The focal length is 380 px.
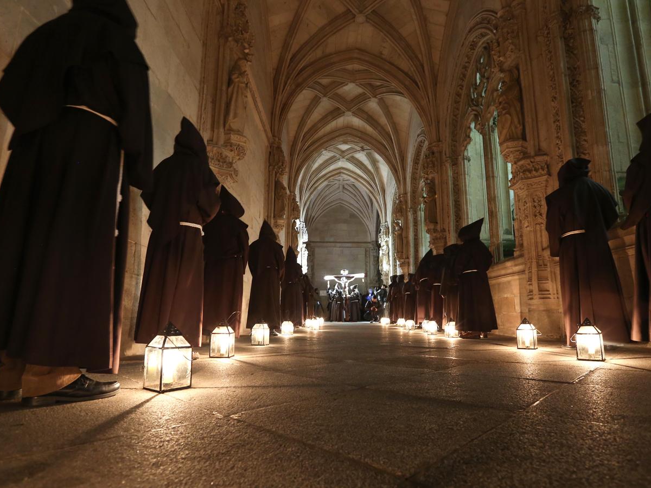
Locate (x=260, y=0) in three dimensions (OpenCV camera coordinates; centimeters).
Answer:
(-178, -677, 1052)

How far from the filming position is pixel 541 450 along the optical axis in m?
1.00

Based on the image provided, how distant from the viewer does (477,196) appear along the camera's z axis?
11.0m

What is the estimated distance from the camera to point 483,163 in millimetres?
11211

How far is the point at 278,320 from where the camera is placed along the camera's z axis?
22.1 ft

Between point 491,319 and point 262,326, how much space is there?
12.3ft

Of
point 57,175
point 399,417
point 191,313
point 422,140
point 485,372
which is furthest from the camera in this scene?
point 422,140

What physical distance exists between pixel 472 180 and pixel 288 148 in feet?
30.5

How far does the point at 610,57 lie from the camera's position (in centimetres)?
589

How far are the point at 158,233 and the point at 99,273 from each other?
1.39 m

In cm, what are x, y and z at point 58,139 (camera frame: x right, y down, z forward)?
(-120, -47, 176)

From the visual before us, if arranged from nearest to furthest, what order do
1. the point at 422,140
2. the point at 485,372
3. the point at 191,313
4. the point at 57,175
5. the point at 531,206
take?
the point at 57,175 < the point at 485,372 < the point at 191,313 < the point at 531,206 < the point at 422,140

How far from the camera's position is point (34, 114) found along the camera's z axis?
66.5 inches

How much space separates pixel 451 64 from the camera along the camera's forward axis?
11.2 m

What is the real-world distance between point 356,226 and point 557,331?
29363 mm

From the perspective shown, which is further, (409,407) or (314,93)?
(314,93)

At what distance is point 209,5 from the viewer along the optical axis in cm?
654

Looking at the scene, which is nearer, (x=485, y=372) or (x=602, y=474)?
(x=602, y=474)

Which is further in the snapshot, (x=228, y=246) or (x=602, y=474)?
(x=228, y=246)

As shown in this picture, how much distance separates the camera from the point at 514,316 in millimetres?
7302

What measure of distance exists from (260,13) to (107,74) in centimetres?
1054

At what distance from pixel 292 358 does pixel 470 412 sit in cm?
219

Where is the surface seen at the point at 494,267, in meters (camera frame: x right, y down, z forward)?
(3.73, 0.52, 8.10)
